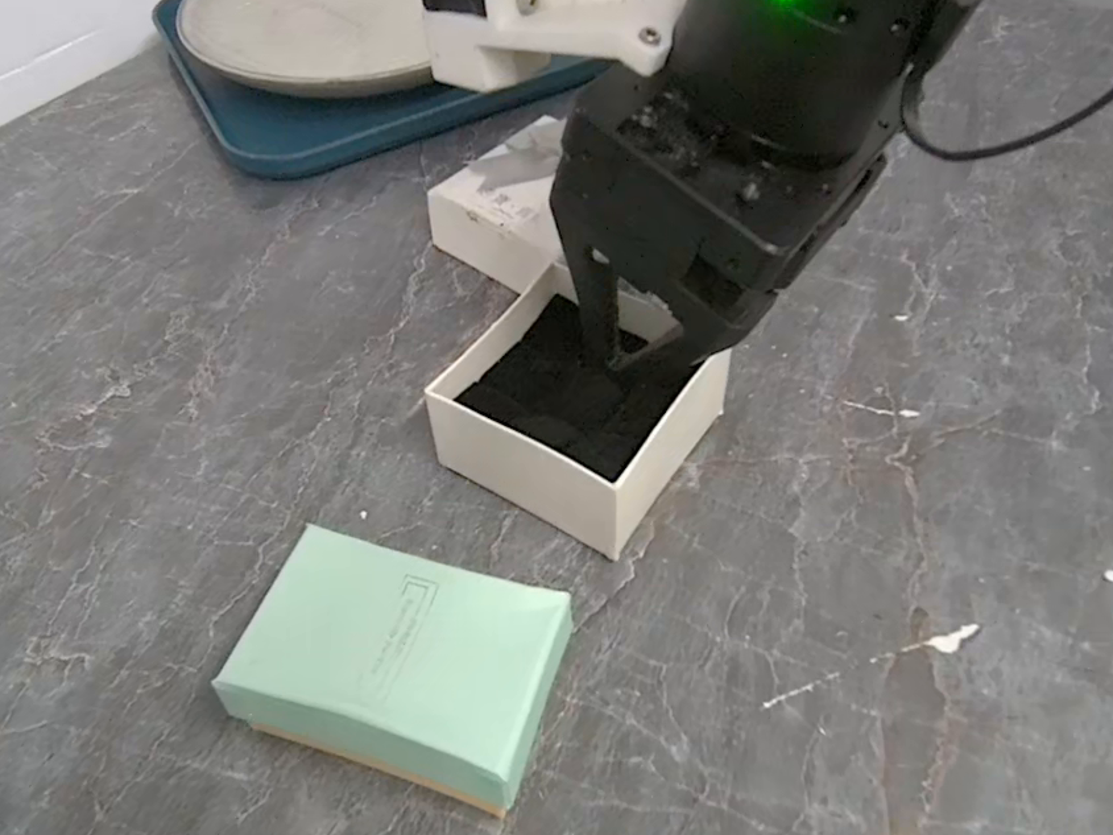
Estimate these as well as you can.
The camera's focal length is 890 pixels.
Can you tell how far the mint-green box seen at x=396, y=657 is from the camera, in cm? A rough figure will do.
23 centimeters
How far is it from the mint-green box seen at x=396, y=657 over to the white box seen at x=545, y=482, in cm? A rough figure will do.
8 centimeters
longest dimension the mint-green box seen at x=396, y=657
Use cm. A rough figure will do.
8 centimeters
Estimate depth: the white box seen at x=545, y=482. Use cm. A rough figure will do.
28 centimeters
